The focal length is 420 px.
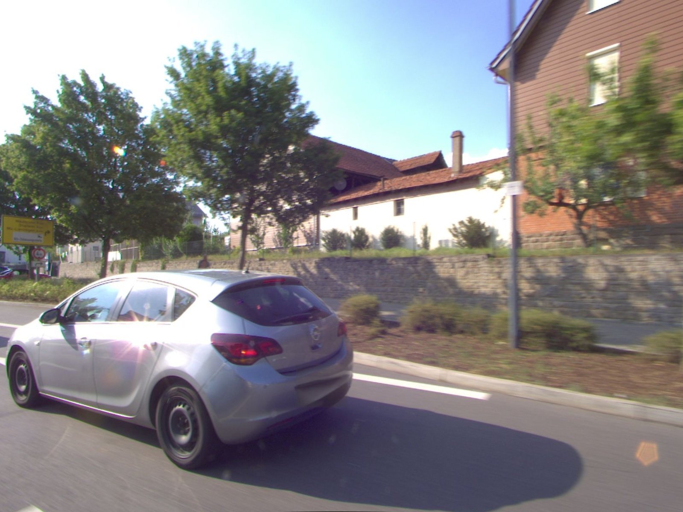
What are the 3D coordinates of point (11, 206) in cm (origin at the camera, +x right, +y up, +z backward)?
(-1741, 250, -2187)

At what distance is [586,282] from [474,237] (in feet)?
18.9

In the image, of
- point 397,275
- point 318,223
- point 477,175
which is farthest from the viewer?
point 318,223

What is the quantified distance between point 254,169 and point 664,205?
11.8 metres

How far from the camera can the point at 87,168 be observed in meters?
15.6

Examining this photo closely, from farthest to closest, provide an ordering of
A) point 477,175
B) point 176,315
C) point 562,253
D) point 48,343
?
point 477,175, point 562,253, point 48,343, point 176,315

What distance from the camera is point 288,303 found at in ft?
11.0

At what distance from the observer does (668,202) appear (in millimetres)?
12422

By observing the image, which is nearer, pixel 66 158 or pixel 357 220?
pixel 66 158

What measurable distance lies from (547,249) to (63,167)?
60.9ft

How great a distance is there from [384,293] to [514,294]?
196 inches

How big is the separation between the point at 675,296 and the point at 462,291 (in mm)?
5428

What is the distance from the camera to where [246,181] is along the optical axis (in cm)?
1000

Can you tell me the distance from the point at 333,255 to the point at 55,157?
1145cm

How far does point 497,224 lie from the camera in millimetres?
16398

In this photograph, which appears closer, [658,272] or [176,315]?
[176,315]

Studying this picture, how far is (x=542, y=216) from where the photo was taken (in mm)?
12131

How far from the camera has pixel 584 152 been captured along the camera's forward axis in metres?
5.84

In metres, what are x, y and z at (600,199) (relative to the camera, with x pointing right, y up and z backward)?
(7.03, 1.48, -11.50)

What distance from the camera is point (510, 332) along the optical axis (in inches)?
271

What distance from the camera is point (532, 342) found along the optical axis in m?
6.71

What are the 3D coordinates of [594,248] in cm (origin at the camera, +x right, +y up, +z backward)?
(752, 20, -1260)

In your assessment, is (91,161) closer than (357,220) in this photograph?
Yes
